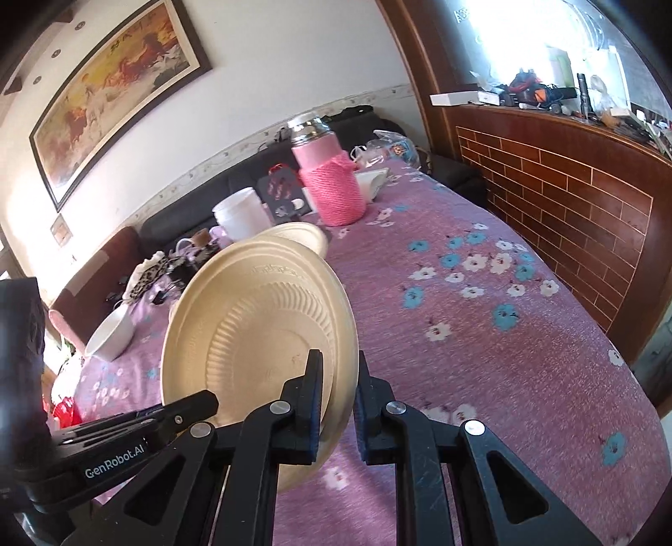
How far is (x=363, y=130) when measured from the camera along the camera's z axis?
4.074 ft

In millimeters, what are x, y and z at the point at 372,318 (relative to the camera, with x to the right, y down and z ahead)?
(39, 27, 241)

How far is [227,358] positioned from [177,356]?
3.9 centimetres

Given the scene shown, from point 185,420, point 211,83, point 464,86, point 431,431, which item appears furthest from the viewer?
point 211,83

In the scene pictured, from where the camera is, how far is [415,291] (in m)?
0.244

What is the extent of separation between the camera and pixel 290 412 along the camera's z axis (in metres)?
0.078

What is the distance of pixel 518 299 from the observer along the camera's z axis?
0.179 meters

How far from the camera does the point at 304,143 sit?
0.328 metres

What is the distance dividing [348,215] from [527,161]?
72.1cm

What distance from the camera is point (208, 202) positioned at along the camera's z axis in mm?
1397

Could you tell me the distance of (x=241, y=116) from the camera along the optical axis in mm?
1305

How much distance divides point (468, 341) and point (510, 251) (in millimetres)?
113

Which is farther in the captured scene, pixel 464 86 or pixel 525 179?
pixel 464 86

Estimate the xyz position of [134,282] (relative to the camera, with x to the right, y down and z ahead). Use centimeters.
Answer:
(-57.6, -2.3, 59.0)

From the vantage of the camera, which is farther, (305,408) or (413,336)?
(413,336)

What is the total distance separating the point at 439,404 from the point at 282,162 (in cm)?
146.1

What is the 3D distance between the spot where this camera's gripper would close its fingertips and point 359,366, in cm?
3.6

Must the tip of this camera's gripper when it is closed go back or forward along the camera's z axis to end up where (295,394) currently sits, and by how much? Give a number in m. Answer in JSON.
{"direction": "back", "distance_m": 0.038}

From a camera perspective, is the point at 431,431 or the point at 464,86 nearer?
the point at 431,431

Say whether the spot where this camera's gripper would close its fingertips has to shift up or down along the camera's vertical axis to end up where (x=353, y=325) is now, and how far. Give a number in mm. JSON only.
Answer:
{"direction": "up", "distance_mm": 22}

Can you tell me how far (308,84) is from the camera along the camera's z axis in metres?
1.240

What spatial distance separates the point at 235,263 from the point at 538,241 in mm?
996

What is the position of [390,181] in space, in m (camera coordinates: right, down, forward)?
(0.116, -0.214, 0.466)

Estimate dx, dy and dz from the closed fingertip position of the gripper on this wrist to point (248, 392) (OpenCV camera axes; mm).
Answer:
(-58, 35, 33)

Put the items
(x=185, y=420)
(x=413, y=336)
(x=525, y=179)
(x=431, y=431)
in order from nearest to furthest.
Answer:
(x=431, y=431), (x=185, y=420), (x=413, y=336), (x=525, y=179)

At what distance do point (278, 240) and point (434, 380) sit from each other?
0.483ft

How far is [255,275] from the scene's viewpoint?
0.545ft
